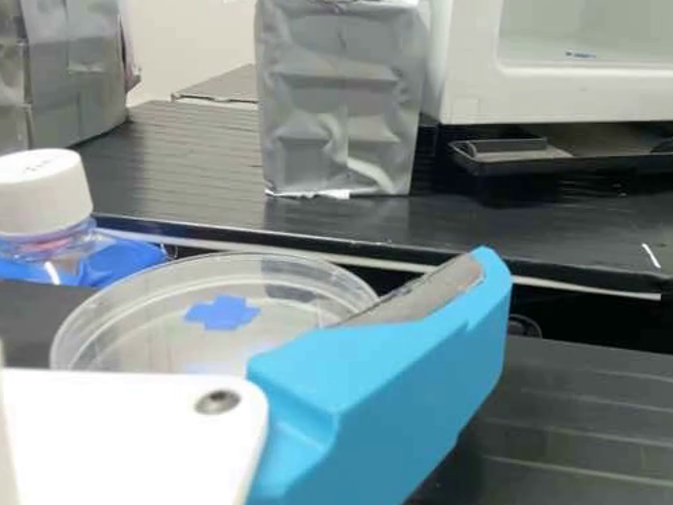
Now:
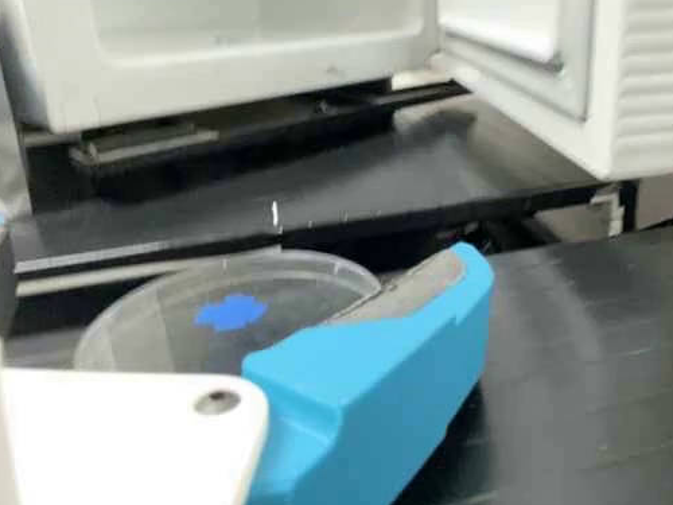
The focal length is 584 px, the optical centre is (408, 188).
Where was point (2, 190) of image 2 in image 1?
[392, 169]
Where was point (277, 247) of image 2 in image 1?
[656, 294]
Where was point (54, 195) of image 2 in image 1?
[419, 179]
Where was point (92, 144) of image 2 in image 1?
[470, 143]
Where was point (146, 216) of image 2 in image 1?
[513, 223]
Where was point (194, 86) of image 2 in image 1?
[559, 101]
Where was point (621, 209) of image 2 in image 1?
out of view
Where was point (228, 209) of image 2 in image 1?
[593, 236]
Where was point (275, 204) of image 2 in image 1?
[644, 243]
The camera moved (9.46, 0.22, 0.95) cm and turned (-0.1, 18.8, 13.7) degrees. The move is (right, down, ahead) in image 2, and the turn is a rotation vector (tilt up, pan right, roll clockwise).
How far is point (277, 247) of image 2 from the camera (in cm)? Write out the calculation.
Match in image 1: (656, 294)
Lens distortion: small
Without the rotation = (656, 294) rotated by (0.1, -18.8, -13.7) degrees = (469, 249)
Disparity in x = 469 - 277 = 192 px
Pixels from centre = 469 - 408 = 61 px
Depth = (focal length * move right - pixels from centre * move ahead) / disparity = (584 * 9.46 - 61 * 0.95) / 192 = (5524.64 - 57.95) / 192 = 5466.69 / 192 = 28.5 cm
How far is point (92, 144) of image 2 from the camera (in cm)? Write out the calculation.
Match in image 1: (470, 143)
Lens distortion: small
Without the rotation = (470, 143) rotated by (0.1, -18.8, -13.7) degrees = (265, 151)
Disparity in x = 265 - 92 = 173 px
Pixels from centre = 265 - 408 = -143 px
Depth = (focal length * move right - pixels from centre * move ahead) / disparity = (584 * 9.46 - (-143) * 0.95) / 173 = (5524.64 - (-135.85)) / 173 = 5660.49 / 173 = 32.7 cm
